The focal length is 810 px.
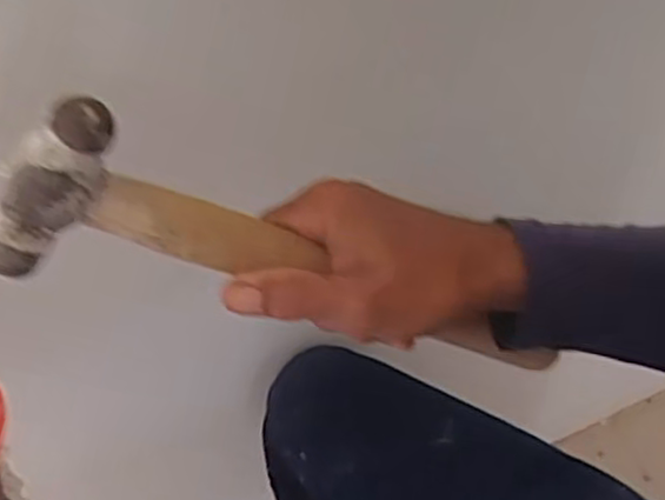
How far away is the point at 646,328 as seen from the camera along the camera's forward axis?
1.429 feet

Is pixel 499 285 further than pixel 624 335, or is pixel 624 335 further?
pixel 624 335

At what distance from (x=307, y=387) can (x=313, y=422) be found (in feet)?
0.103

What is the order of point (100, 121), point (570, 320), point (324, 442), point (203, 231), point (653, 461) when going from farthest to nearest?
point (653, 461) → point (324, 442) → point (570, 320) → point (203, 231) → point (100, 121)

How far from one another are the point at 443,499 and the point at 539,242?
0.244m

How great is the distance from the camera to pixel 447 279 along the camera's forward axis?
1.272 feet

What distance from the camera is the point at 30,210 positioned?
0.345 m

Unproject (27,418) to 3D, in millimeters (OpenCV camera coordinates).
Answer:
(-229, 127, 629)

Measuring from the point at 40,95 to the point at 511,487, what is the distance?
40.9 centimetres

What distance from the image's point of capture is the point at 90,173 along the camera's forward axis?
33.6 centimetres

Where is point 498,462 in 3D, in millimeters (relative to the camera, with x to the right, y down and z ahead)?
(123, 158, 592)

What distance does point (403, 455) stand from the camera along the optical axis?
594 millimetres

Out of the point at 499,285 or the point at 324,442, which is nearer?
the point at 499,285

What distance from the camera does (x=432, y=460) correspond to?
1.942 ft

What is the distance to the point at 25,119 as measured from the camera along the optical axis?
17.38 inches

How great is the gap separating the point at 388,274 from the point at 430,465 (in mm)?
257

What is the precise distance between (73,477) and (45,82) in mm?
389

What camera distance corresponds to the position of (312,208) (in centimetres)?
40.0

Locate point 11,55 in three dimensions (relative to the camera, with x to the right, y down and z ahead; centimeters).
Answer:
(-16.1, -9.8, 41.7)

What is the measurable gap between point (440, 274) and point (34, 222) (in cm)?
18.3

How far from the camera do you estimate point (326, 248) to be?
395 mm

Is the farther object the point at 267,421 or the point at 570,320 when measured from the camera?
the point at 267,421

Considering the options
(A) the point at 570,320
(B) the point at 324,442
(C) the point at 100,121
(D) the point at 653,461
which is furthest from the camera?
(D) the point at 653,461
